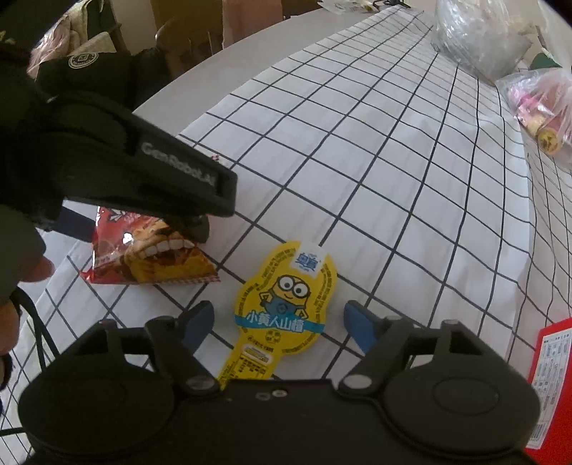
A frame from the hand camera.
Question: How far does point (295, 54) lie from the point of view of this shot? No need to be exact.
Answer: 30 centimetres

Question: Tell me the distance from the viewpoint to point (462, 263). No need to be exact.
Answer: 17 centimetres

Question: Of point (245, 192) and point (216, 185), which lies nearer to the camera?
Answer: point (216, 185)

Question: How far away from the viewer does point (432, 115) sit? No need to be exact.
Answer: 25 centimetres

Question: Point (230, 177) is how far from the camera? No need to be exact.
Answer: 11 centimetres

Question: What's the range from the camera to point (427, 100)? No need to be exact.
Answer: 27 centimetres

